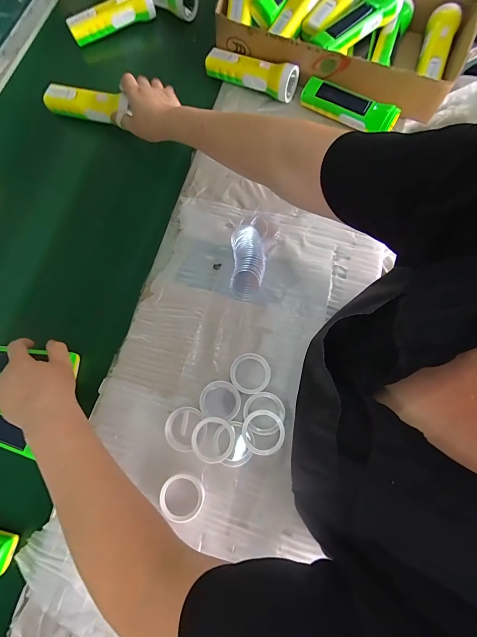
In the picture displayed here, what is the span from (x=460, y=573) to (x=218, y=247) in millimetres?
428

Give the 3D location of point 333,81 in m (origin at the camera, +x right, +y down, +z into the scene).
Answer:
(0.152, -0.379, 0.493)

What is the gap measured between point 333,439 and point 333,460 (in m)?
0.016

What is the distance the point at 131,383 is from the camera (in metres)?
0.417

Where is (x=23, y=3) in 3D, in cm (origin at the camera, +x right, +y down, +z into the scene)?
(-36.9, -54.2, 53.1)

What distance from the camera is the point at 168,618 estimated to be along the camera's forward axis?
0.218 m

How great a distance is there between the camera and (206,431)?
385 millimetres

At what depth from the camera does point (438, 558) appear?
15.1 centimetres

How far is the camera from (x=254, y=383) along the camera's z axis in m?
0.420

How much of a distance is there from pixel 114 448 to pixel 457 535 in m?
0.366

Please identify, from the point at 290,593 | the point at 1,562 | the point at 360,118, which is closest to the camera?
the point at 290,593

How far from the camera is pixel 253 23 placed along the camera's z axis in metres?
0.468

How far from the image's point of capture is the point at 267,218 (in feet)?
1.600

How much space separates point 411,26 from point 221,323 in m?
0.600

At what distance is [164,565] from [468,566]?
0.212 metres

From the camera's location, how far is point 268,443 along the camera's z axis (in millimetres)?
390

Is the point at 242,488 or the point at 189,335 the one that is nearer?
the point at 242,488

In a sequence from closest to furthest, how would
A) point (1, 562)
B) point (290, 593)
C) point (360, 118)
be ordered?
point (290, 593) → point (1, 562) → point (360, 118)

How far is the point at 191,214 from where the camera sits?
1.614 feet

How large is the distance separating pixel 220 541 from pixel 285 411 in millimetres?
169

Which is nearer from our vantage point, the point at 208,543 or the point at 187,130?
the point at 208,543

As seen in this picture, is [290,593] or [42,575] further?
[42,575]

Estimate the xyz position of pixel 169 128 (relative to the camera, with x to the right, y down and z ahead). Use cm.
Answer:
(-9.6, -26.4, 42.8)
